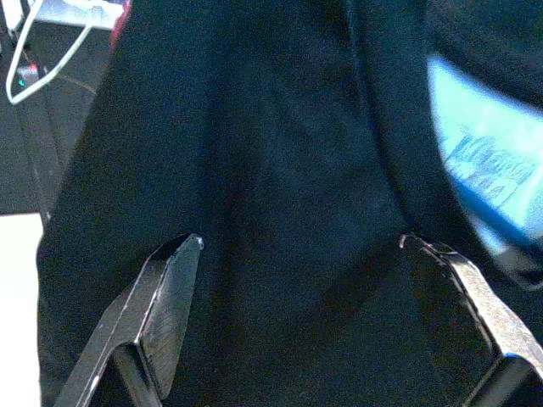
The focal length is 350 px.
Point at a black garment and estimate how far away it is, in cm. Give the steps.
Position in the image: (260, 127)
Endpoints: (57, 203), (456, 203)
Size in pixels = 456 − 57 = 399 px
Actual size ≈ 11.7 cm
Depth = focal length × actual size ÷ size in pixels = 350 × 11.7 ÷ 399 = 10.3 cm
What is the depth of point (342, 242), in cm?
10.8
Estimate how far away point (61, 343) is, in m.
0.11
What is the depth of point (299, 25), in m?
0.10
